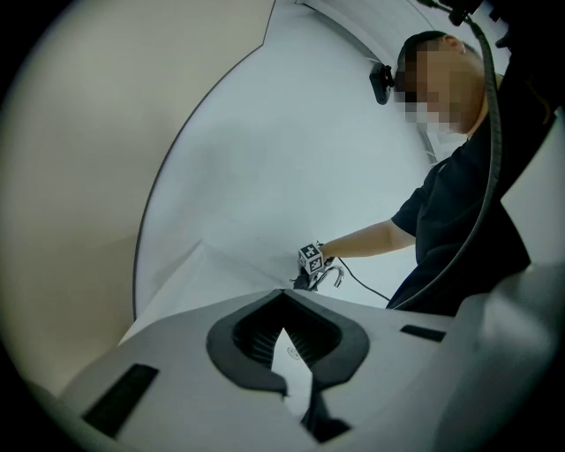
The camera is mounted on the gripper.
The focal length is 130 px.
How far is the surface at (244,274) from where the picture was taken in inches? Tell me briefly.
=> Seen from the camera, the surface at (244,274) lies at a depth of 20.6 in.
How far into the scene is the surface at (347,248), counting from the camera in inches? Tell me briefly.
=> The camera sees the surface at (347,248) at a depth of 17.6 in.
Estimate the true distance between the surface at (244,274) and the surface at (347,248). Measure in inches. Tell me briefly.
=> The surface at (244,274) and the surface at (347,248) sit about 16.2 in from each other.
